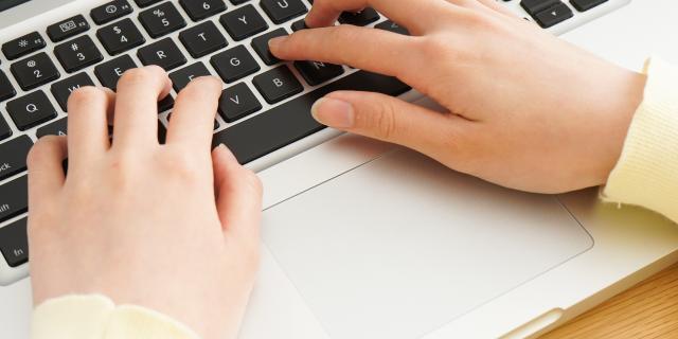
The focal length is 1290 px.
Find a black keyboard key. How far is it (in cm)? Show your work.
Pixel: (295, 118)
Edges: (214, 145), (394, 77)
Apparent span = √((394 − 214)² + (145 − 77)²) = 192 px
Physical span ≈ 7.8 cm
Distance from the camera = focal length × physical span / apparent span = 1290 × 7.8 / 192 = 52.4 cm
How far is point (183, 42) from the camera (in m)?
0.542
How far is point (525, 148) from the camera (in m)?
0.496
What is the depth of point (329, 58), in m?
0.528
